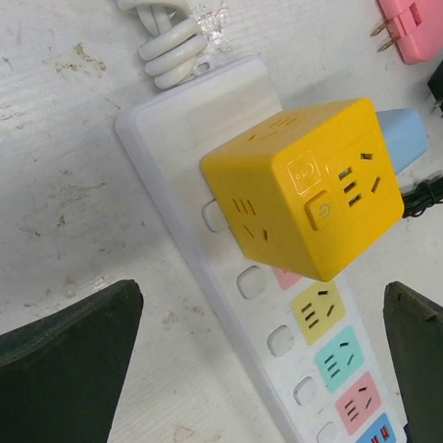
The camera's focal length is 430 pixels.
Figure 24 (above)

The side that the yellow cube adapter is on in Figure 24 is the right.
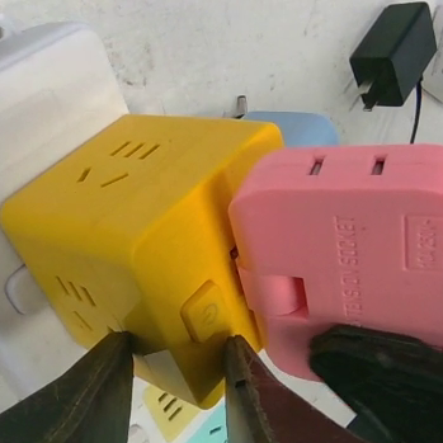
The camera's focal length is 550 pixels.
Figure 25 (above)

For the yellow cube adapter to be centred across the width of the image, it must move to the right.
